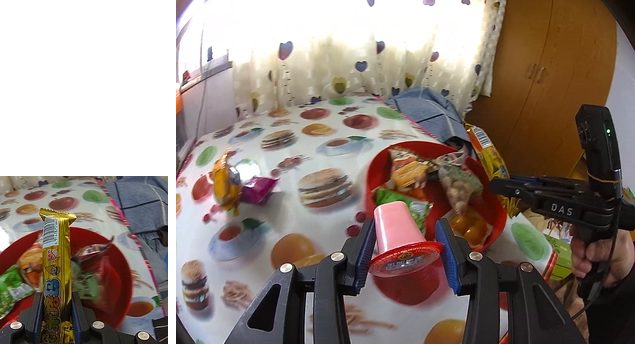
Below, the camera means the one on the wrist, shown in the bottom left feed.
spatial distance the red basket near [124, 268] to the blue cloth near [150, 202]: 42 cm
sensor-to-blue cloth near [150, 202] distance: 50 cm
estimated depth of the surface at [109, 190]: 58 cm
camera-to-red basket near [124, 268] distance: 22 cm
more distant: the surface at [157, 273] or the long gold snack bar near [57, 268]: the surface at [157, 273]
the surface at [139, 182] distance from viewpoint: 60 cm
